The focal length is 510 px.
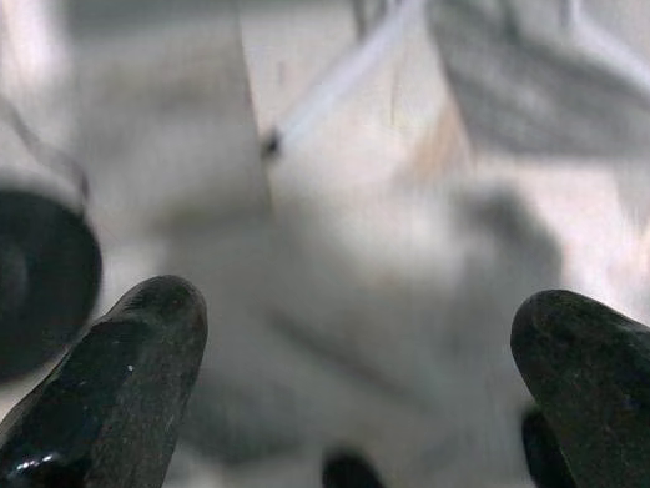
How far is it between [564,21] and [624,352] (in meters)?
0.740

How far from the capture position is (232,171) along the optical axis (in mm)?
741

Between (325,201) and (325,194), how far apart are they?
12 millimetres

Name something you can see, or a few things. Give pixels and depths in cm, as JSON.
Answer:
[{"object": "marble floor", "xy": [334, 215], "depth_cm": 71.4}, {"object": "white table leg", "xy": [347, 65], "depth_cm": 68.1}]

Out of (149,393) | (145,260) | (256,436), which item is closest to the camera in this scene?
(149,393)

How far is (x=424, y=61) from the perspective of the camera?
787 millimetres

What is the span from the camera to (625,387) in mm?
67

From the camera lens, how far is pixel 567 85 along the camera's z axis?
0.789 m

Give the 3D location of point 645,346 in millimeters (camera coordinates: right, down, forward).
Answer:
(46, 15, 71)

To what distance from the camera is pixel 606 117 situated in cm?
77.4

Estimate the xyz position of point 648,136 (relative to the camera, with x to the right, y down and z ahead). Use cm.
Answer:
(49.2, -16.3, 77.0)

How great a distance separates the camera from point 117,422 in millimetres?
60

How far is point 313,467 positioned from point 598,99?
683 millimetres

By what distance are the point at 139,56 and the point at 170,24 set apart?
0.076m

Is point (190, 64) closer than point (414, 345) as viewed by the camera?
No

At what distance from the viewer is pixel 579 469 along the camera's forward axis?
0.078 m

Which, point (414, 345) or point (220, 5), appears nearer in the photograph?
point (414, 345)

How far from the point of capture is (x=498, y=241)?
2.321 feet
